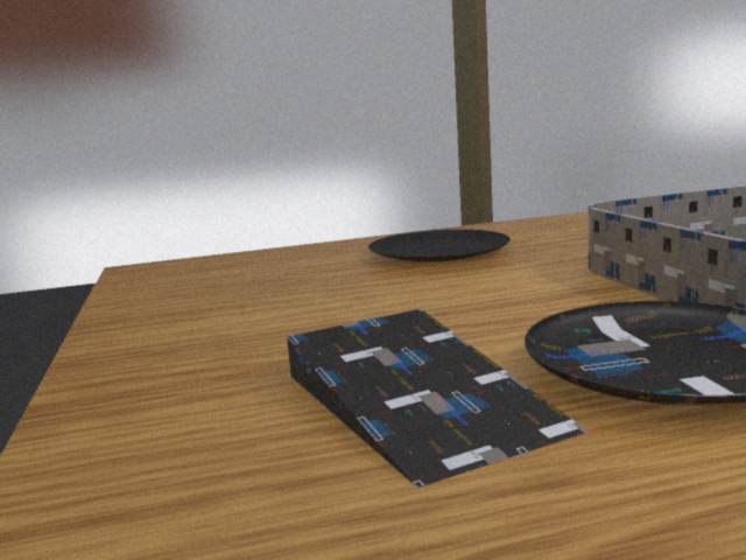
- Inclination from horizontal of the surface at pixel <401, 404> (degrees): 9°
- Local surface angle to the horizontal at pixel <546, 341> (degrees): 27°
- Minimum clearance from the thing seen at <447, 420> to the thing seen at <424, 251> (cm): 29.0 cm
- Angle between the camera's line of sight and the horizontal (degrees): 13°
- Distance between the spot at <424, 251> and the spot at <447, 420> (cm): 54.6 cm
